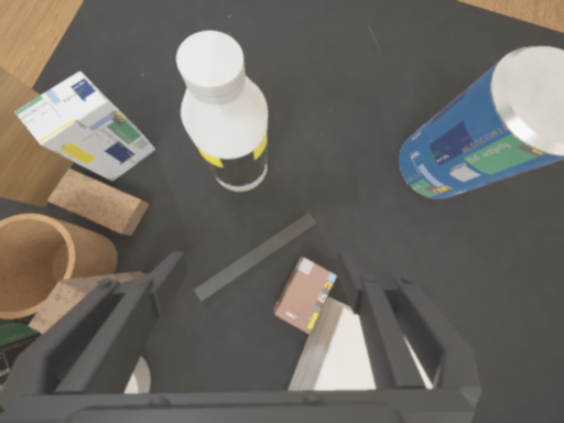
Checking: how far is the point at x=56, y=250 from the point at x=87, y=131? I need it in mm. approx. 110 mm
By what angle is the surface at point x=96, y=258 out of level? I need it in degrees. approx. 83°
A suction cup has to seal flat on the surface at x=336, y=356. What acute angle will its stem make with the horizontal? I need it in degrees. approx. 90°
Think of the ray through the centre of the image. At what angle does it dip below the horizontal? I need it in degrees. approx. 78°
